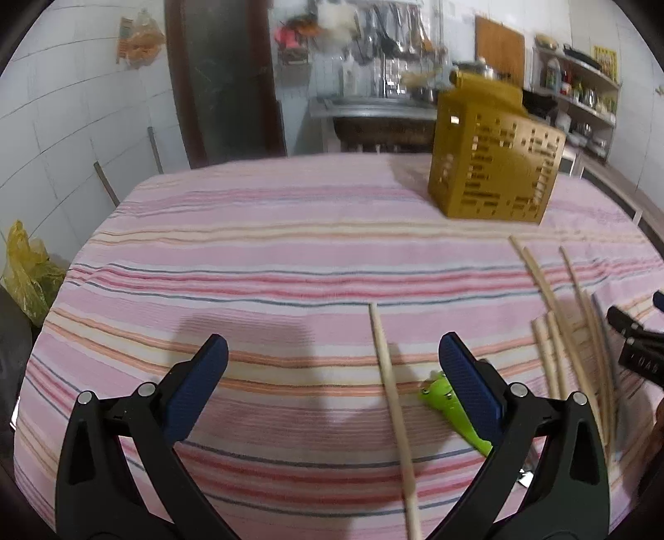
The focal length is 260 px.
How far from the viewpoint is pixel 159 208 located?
290mm

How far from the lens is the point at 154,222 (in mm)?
266

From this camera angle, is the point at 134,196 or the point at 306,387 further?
the point at 134,196

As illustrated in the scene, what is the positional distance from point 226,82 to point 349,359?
1611mm

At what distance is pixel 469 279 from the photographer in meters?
0.19

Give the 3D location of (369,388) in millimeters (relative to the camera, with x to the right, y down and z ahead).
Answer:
(21, 70, 132)

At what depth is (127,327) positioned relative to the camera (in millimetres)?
154

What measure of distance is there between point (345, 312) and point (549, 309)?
0.17 m

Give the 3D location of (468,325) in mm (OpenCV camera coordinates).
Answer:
(95, 42, 157)

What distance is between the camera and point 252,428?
0.11m

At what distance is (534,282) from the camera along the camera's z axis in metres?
0.18

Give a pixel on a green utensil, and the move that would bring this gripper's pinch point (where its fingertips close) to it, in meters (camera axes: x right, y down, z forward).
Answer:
(452, 409), offset (0.064, 0.042, -0.022)

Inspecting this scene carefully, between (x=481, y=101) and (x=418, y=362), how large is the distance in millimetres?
299

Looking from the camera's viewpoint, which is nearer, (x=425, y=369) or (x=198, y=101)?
(x=425, y=369)

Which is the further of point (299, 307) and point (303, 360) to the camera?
point (299, 307)

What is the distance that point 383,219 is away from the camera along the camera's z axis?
0.818 feet

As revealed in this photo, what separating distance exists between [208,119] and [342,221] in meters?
1.53

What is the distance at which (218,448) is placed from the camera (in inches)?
4.02
